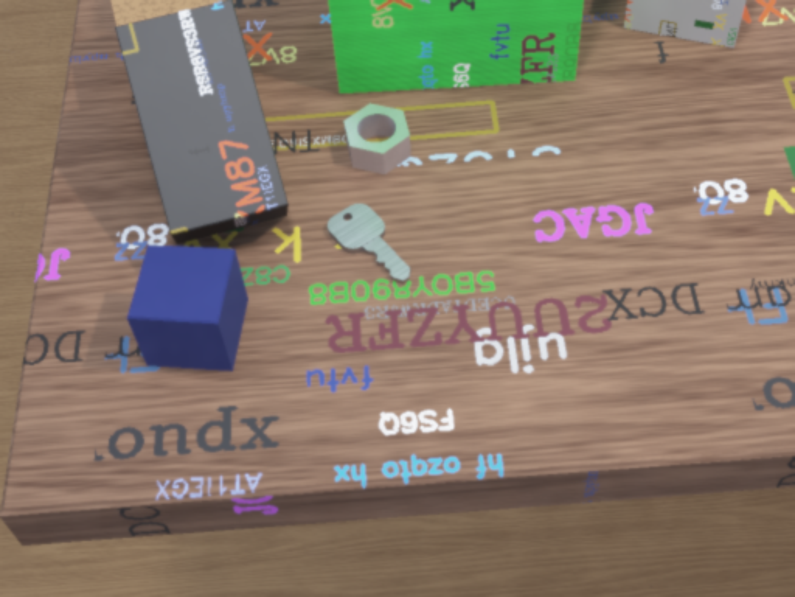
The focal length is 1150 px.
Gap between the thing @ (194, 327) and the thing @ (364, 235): 4.4cm
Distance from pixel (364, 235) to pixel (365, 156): 3.8cm
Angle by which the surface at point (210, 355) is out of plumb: 0°
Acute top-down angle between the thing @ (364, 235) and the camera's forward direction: 33°
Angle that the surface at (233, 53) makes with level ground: 33°
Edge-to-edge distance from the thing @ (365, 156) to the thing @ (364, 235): 2.0cm
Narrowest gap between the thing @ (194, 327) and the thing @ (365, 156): 7.9cm
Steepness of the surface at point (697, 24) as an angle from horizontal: 90°
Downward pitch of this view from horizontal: 55°
